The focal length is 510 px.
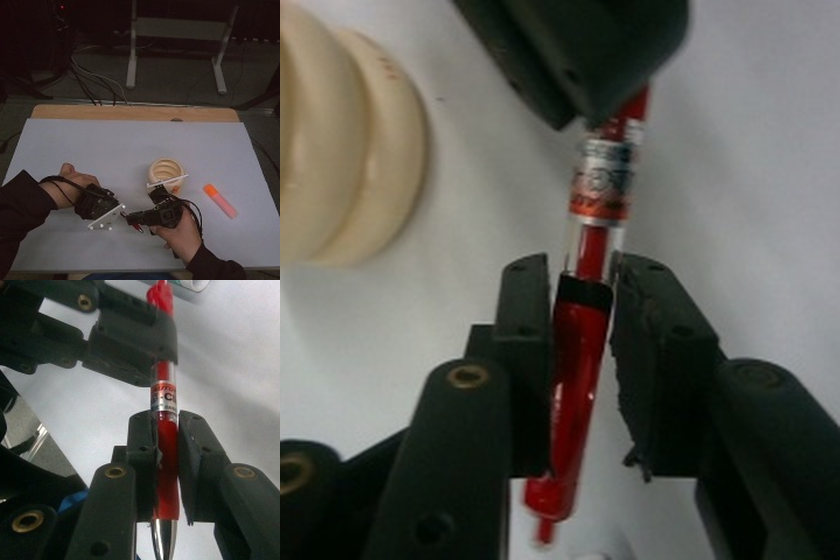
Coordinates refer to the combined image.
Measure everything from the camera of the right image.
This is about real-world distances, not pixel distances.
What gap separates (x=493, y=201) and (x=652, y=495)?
12.6cm

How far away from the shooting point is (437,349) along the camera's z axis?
0.22 meters

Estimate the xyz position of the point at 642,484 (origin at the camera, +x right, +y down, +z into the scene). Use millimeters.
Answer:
(29, 73, 183)

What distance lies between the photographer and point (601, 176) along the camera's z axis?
0.09m

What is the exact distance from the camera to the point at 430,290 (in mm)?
222

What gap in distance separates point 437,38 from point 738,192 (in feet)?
0.46

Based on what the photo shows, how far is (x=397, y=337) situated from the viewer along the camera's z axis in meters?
0.23

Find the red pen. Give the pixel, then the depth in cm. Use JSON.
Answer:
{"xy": [589, 339], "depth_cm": 8.9}

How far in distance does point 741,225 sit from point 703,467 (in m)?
0.10

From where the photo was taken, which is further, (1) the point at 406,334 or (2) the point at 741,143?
(1) the point at 406,334

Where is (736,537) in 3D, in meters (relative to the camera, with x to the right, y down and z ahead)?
(0.022, 0.032, 0.064)

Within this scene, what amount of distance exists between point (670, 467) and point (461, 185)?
0.16 metres

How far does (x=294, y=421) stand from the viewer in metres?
0.27

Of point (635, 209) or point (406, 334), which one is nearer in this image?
point (635, 209)

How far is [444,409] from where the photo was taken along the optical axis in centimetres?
6.3

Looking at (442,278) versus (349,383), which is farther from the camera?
(349,383)

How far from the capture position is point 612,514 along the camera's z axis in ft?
0.62

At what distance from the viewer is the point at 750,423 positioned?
0.202 ft
